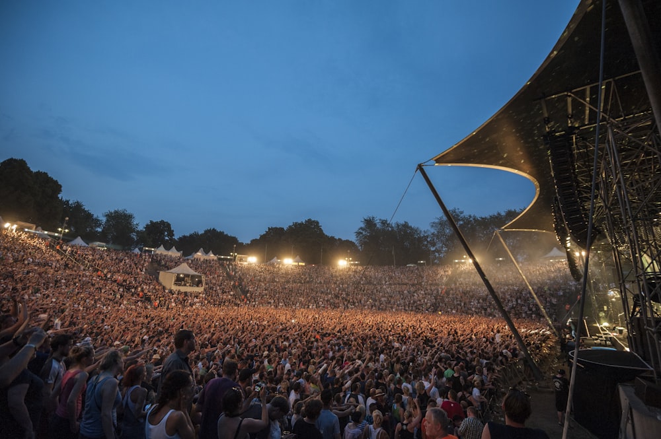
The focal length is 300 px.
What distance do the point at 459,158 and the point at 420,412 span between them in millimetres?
6416

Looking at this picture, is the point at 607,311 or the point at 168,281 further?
the point at 168,281

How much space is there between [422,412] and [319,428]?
225 centimetres

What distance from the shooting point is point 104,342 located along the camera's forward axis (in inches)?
311

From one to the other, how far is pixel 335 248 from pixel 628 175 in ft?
208

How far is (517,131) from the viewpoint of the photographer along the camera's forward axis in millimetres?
7391

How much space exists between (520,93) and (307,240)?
195 feet

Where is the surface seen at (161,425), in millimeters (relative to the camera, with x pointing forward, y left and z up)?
(2115, 1188, -1451)

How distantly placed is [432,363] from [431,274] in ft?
103

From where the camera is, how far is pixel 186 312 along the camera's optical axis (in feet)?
60.2

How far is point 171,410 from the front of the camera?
7.16 feet

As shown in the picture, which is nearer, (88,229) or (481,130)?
(481,130)

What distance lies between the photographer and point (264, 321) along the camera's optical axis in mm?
14922

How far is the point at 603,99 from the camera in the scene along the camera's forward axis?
640 cm

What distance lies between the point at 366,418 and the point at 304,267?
38.9m

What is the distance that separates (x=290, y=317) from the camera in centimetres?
1816

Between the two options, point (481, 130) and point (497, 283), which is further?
point (497, 283)

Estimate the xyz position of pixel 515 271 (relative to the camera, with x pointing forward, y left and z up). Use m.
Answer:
(33.44, -20.62, -5.81)

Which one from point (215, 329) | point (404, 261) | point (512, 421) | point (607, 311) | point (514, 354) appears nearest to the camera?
point (512, 421)

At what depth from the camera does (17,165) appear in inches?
1545

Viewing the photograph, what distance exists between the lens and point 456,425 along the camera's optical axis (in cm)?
420

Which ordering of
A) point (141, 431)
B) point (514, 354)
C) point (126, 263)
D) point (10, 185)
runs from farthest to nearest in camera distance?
point (10, 185), point (126, 263), point (514, 354), point (141, 431)

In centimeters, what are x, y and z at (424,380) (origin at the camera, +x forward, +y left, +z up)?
(640, -200, -343)
